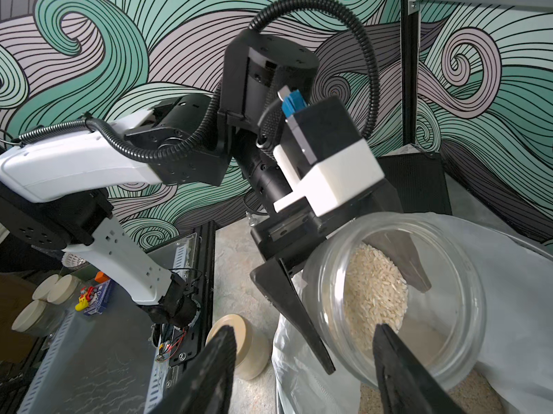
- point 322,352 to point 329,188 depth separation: 44 mm
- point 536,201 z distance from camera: 388 mm
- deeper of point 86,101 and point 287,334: point 86,101
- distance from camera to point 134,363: 605 mm
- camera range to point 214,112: 215 mm
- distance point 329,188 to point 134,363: 717 mm
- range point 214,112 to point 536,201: 578 mm
